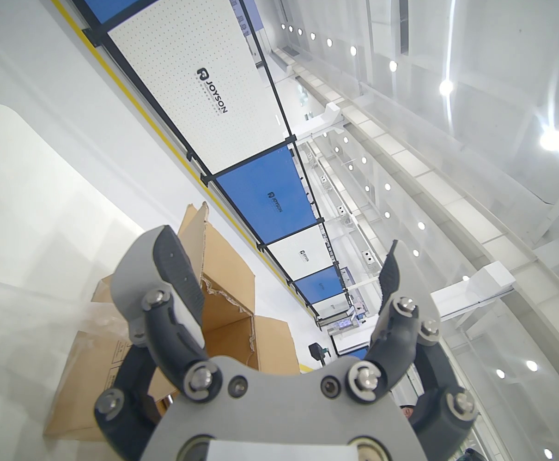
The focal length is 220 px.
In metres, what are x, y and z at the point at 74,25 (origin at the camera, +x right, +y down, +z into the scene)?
(-1.485, -1.480, 1.438)

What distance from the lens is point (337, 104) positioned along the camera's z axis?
7953 mm

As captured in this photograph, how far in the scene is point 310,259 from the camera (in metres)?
4.096

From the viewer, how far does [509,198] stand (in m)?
4.342

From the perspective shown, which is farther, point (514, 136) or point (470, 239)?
point (470, 239)

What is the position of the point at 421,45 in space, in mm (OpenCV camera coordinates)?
(3101, -4064, 4467)

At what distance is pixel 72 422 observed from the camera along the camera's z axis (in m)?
0.243

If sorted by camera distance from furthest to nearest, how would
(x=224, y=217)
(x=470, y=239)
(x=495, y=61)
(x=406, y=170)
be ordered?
(x=406, y=170), (x=470, y=239), (x=495, y=61), (x=224, y=217)

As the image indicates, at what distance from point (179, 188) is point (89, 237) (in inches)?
70.20

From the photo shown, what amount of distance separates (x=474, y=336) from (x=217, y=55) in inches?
324.08

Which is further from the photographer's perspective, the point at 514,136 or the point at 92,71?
the point at 514,136

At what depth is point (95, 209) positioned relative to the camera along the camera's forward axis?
0.445 meters

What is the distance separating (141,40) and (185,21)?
377 millimetres

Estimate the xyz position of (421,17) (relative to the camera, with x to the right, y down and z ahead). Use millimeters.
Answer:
(2895, -4389, 4065)

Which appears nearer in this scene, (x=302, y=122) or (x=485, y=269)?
(x=485, y=269)

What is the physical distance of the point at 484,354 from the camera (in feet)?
17.270

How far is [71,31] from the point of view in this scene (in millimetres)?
1395

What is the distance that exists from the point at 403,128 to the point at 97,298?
773.9 cm

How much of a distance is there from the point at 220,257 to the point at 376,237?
7880 mm

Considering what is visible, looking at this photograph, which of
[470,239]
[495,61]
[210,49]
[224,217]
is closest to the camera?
[210,49]

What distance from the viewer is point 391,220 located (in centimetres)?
747.7

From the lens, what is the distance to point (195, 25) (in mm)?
1640

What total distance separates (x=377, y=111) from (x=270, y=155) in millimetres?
6163
